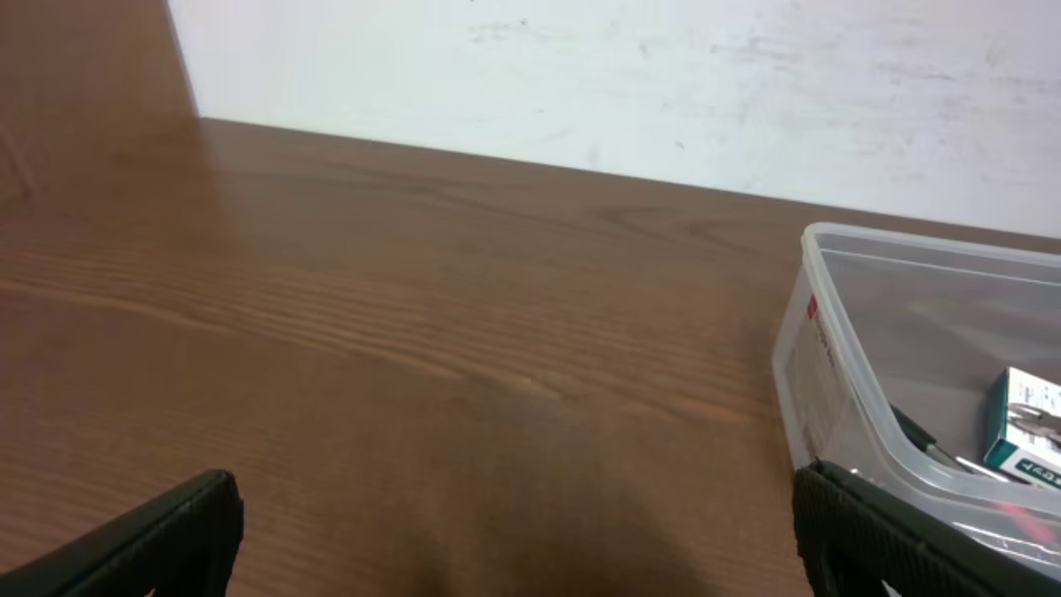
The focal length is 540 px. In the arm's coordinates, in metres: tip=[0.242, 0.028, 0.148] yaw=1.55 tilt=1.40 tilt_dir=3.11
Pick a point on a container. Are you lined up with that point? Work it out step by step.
Container: at (829, 382)
Going straight down, the gripper lands: below the image
Error right in the image ≈ 0.147 m
Error up in the image ≈ 0.124 m
Image right, in the arm's axes = (cos(yaw), sin(yaw)) = (cos(1.55), sin(1.55)) = (0.021, 1.000)
Image up, in the arm's axes = (-sin(yaw), cos(yaw)) = (-1.000, 0.021)
Move = error right × image right + error up × image up = 0.147 × (0.021, 1.000) + 0.124 × (-1.000, 0.021) = (-0.121, 0.150) m
New position = tip + move = (0.242, 0.028) + (-0.121, 0.150) = (0.121, 0.178) m
Distance to move = √((-0.121)² + 0.150²) = 0.193 m
Lined up (within 0.02 m)? 0.193 ≥ 0.02, so no
